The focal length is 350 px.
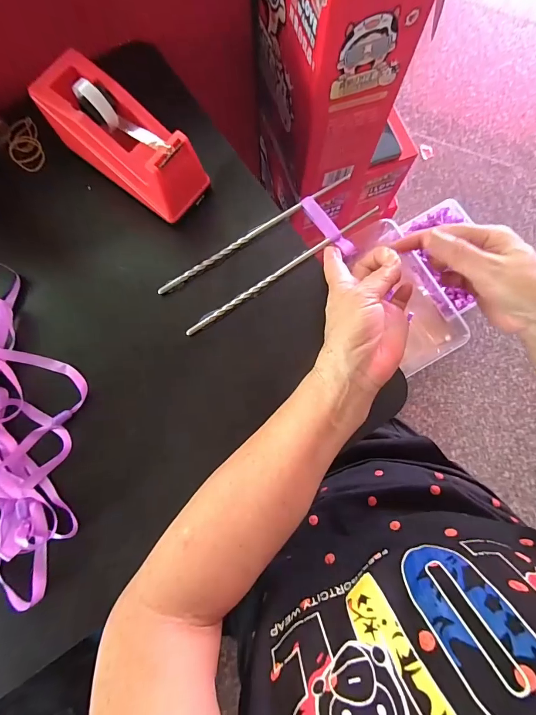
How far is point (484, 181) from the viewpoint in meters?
1.246

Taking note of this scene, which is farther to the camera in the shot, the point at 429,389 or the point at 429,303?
the point at 429,389

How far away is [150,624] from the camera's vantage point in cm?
22.1

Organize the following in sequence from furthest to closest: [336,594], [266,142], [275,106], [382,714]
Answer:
[266,142]
[275,106]
[336,594]
[382,714]

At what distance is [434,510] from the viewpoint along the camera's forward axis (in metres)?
0.329

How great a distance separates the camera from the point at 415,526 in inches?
11.47

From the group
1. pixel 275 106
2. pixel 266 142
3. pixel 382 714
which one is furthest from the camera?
pixel 266 142

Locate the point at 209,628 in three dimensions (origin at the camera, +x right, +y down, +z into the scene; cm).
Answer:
(-4.0, 18.5, 23.9)

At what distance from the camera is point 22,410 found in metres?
0.315

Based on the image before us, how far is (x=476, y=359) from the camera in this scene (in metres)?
1.102

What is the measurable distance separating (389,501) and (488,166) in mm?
1415

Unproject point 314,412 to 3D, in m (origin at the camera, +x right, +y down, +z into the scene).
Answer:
(0.036, 0.042, 0.267)

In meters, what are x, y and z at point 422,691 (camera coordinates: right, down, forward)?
(0.083, 0.178, 0.186)

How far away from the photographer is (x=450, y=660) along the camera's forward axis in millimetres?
192

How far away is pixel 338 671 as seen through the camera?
195mm

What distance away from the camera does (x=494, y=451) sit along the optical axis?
3.474 feet

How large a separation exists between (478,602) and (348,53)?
449mm

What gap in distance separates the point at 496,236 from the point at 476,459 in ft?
3.208

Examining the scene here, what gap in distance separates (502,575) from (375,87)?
45.6 cm

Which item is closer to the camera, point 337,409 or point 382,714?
point 382,714

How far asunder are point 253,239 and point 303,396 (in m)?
0.169

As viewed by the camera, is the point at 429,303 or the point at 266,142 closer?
the point at 266,142

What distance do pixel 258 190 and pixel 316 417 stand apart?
0.781ft
